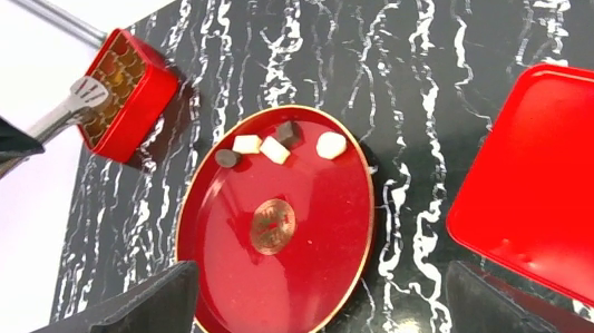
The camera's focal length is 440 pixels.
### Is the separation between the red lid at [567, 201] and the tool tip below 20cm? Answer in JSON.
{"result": false}

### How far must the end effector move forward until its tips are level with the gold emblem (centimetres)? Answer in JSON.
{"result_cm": 26.3}

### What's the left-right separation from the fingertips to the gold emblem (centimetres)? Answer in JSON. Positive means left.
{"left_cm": 6.0}

